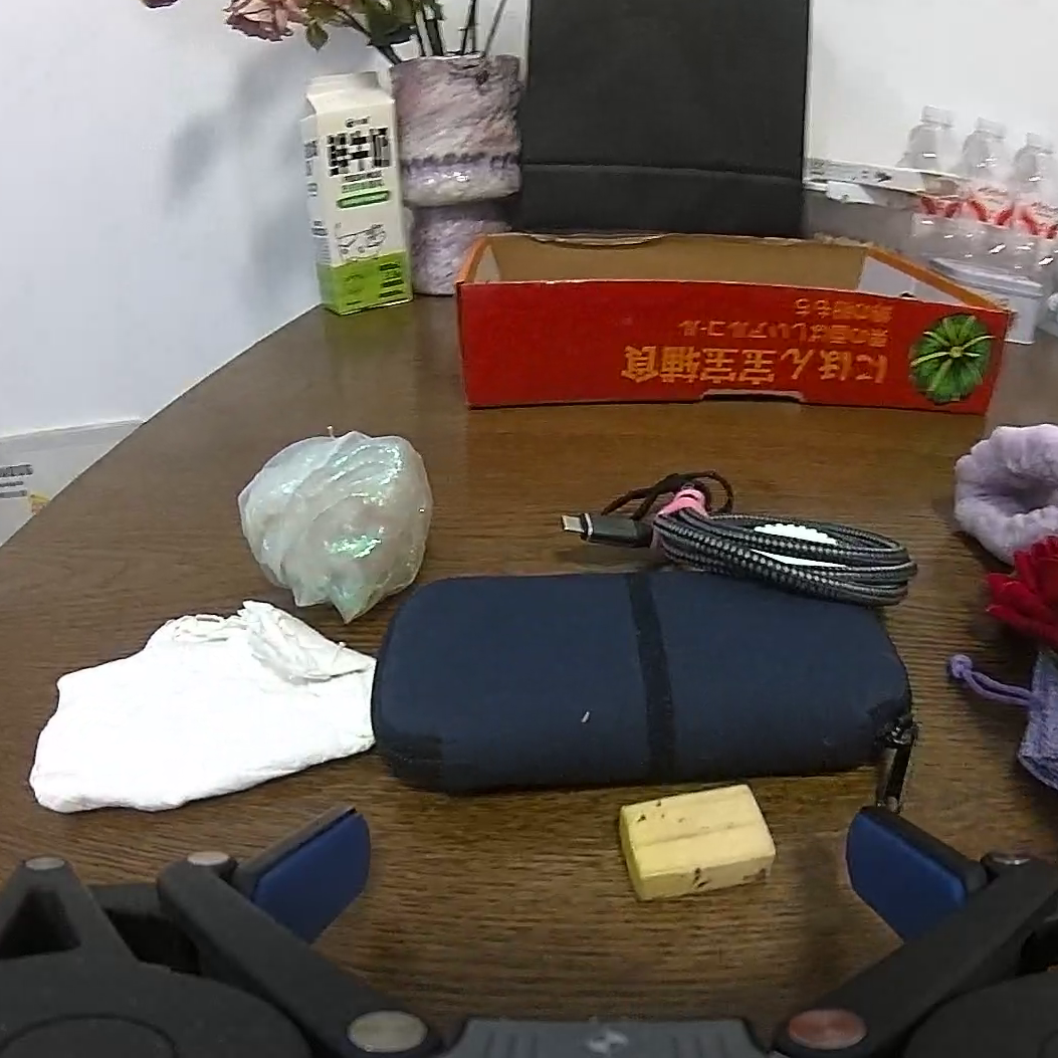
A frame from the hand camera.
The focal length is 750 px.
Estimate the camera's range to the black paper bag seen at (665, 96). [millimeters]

Approx. 539mm.

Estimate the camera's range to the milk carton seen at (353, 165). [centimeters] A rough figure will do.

Approx. 54cm.

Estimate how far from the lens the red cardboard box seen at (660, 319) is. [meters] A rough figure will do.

Approx. 0.37m.

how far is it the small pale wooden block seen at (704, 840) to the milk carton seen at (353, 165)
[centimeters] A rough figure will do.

Approx. 65cm.

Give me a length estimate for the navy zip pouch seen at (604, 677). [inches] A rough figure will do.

Approx. 5in.

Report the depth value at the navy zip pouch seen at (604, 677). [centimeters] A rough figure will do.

Approx. 18cm.

